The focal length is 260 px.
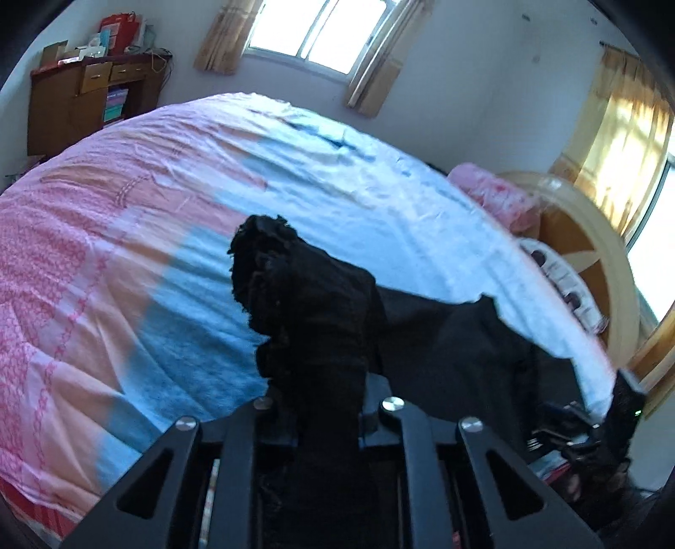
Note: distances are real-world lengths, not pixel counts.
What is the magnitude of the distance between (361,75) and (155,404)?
2.277 m

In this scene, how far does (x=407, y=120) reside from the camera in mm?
1834

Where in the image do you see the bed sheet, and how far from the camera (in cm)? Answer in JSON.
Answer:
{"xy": [126, 270], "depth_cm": 14.0}

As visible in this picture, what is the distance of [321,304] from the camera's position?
9.8 centimetres

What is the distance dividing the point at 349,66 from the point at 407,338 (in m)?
2.319

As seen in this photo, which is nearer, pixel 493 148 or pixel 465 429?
pixel 465 429

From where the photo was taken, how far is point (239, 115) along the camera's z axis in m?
0.457

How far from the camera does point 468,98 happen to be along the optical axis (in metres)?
1.646

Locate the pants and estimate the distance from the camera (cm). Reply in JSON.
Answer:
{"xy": [303, 304], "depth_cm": 9.6}

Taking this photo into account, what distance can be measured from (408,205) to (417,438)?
1.689 ft

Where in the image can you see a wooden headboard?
(589, 237)

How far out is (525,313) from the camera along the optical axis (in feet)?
1.339

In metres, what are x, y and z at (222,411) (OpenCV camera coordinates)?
(-0.060, 0.068, 0.125)

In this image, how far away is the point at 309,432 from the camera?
80mm

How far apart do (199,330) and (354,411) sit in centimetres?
11.3

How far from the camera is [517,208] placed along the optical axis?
1082 mm

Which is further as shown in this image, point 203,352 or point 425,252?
point 425,252

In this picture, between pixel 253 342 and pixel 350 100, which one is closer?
pixel 253 342

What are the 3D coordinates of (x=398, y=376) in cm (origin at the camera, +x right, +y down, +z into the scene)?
(5.0, 6.4, 17.8)

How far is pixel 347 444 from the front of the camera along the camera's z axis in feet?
0.258
